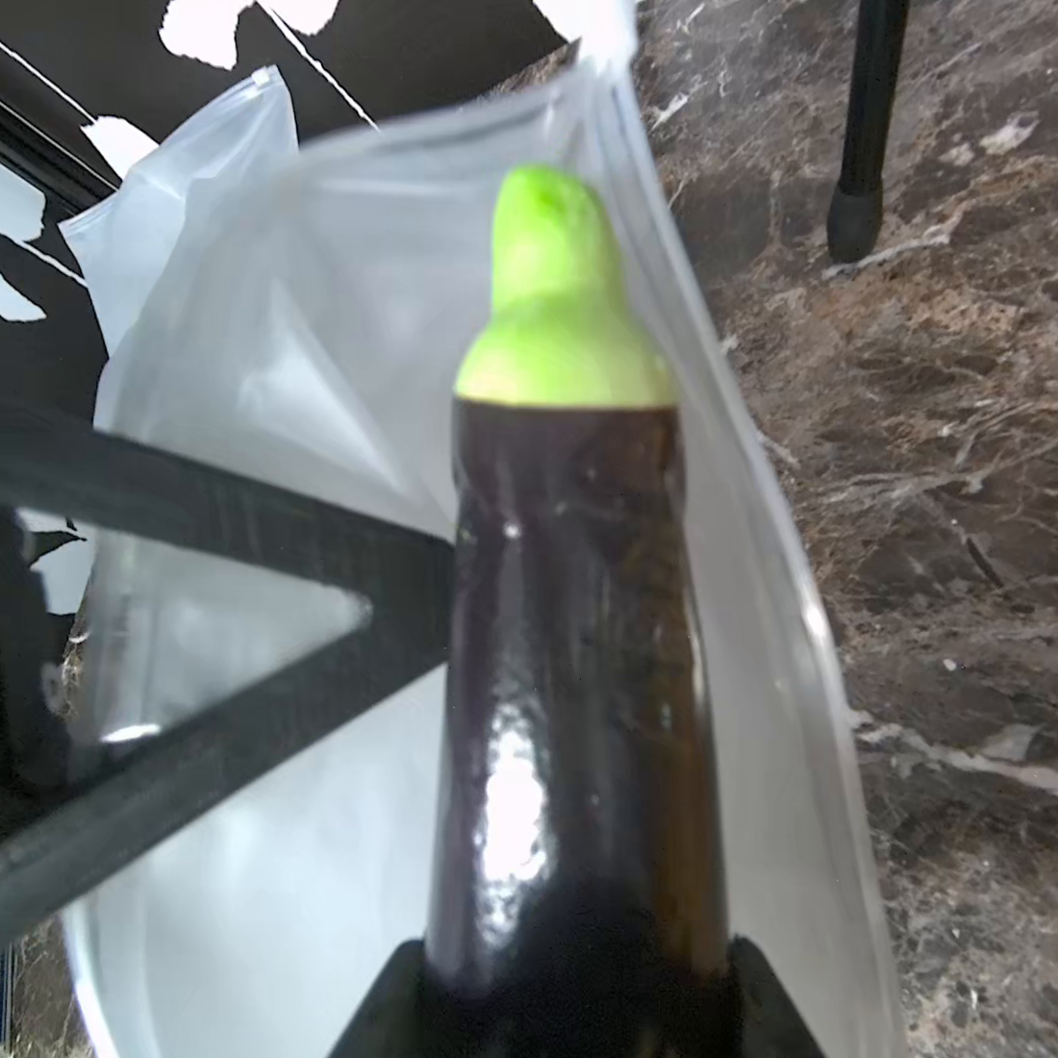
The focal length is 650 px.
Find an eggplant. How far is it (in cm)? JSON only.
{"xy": [581, 1007], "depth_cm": 6.5}
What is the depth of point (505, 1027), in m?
0.07
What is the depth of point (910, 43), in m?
0.26
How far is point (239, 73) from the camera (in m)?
0.46
